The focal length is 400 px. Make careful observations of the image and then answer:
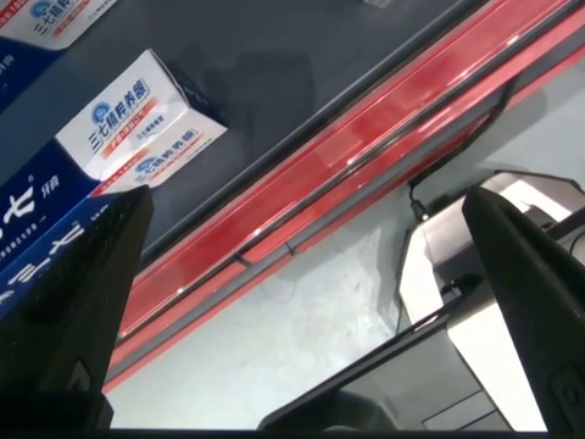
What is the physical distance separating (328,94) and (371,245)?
91.0 cm

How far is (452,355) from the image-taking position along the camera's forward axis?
1.136 feet

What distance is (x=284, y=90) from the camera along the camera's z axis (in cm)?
24.3

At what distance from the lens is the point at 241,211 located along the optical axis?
26.0cm

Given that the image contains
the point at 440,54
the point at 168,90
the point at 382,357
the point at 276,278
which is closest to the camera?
the point at 168,90

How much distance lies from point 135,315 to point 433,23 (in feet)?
0.904

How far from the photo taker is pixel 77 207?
8.18 inches

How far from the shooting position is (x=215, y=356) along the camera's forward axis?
1188 millimetres

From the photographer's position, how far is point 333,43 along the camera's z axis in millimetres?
238

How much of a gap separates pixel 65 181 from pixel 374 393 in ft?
0.994

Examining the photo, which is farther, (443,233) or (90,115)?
(443,233)

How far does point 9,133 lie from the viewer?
0.276 metres

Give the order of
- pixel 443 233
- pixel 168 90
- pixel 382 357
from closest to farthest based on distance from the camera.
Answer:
pixel 168 90 < pixel 382 357 < pixel 443 233

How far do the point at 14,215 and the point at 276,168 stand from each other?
15.1 centimetres

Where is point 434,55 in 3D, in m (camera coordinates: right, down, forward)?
(0.081, -0.094, 0.234)

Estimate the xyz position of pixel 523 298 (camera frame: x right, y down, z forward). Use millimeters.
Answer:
(55, 19, 98)

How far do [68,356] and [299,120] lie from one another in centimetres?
19.5

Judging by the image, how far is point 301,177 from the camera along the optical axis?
26.0 cm

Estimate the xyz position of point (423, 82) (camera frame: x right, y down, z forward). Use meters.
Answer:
(0.079, -0.083, 0.245)

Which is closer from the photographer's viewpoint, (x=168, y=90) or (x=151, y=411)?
(x=168, y=90)

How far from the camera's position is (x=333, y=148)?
0.254 meters

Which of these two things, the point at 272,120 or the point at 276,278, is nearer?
the point at 272,120

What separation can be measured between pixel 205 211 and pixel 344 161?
9.6cm
